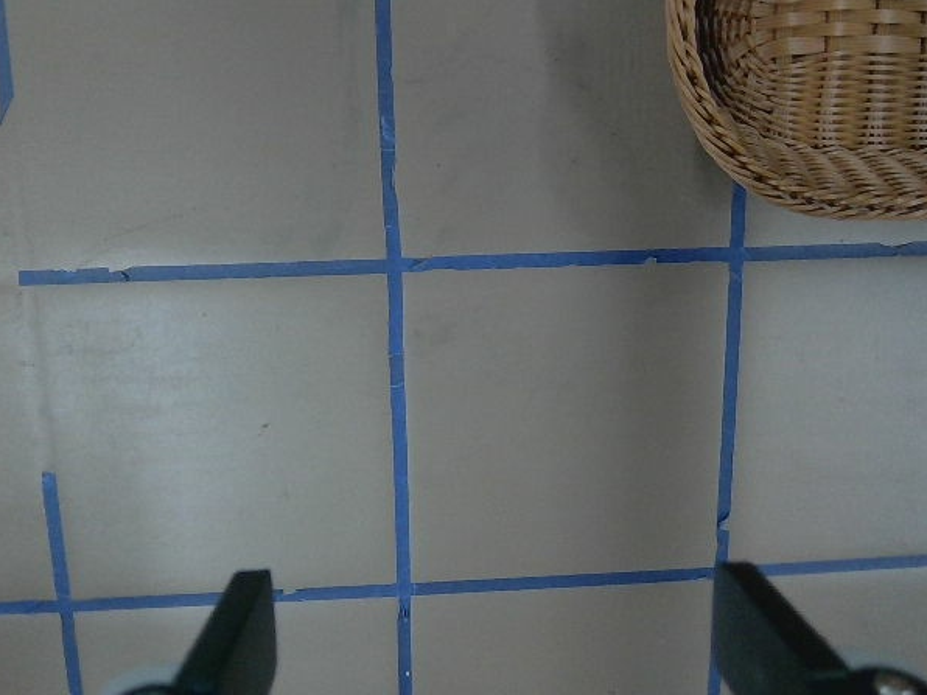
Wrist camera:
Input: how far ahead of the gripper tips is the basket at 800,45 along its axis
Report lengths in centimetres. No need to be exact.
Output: 33 cm
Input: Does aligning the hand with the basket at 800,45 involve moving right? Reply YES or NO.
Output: YES
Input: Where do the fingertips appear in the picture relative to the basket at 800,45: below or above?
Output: below
